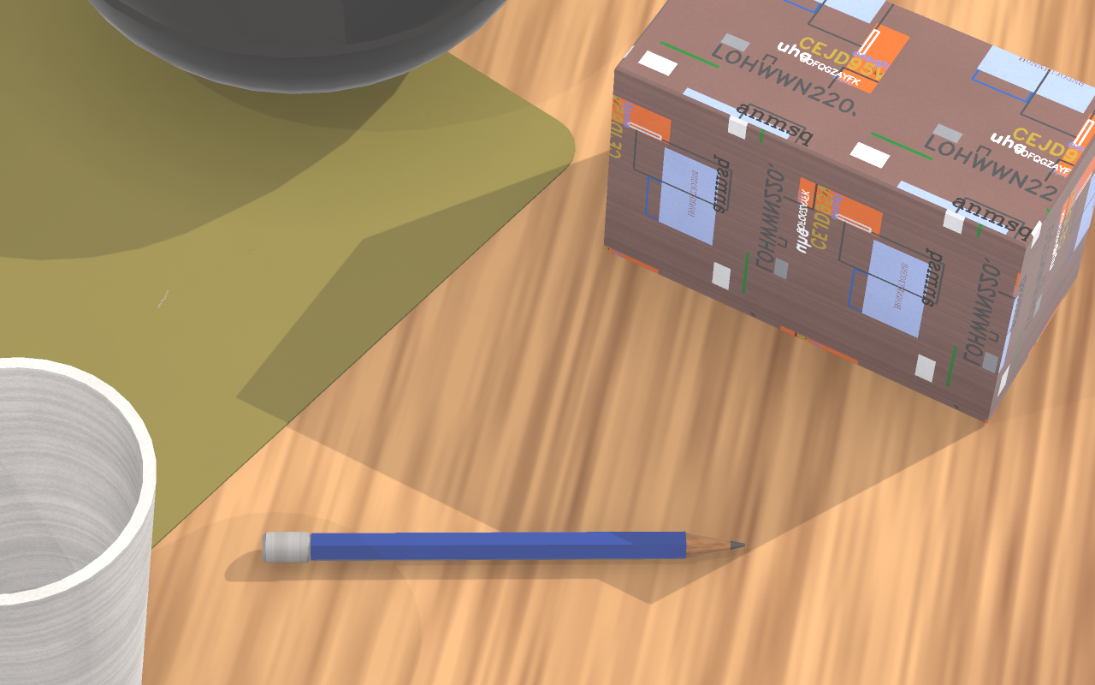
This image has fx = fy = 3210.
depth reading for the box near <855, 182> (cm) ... 82.5
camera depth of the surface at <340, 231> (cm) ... 90.3
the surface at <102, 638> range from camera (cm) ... 74.5
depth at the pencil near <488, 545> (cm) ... 83.0
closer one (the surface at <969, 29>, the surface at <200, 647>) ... surface at <200, 647>
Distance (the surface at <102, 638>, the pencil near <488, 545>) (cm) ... 12.3
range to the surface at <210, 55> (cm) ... 88.2
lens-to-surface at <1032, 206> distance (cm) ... 81.6
